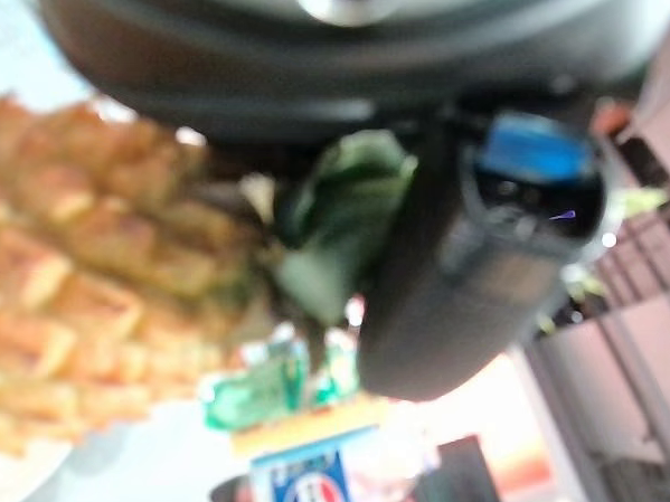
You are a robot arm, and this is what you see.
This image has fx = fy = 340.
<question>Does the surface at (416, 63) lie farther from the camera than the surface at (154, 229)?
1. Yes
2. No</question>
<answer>2. No</answer>
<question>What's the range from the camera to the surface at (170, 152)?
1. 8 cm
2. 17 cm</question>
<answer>1. 8 cm</answer>
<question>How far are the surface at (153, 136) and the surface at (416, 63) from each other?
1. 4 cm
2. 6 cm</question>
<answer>2. 6 cm</answer>
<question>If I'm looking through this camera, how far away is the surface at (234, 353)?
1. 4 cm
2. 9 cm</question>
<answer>2. 9 cm</answer>
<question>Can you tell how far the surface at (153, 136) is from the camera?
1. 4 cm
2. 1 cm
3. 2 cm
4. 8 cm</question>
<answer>4. 8 cm</answer>
